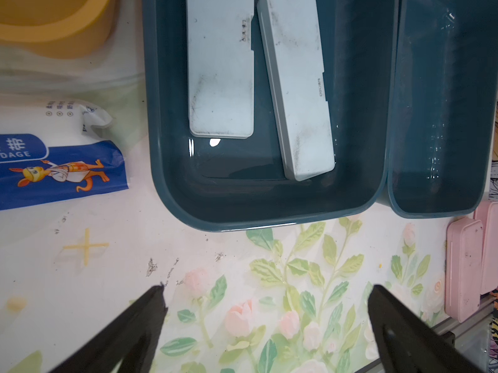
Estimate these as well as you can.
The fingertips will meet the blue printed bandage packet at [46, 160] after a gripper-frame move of 166 mm to the left, 29 mm up and 84 mm forward.
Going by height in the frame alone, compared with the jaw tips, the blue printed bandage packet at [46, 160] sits higher.
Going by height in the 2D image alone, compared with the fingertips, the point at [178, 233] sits higher.
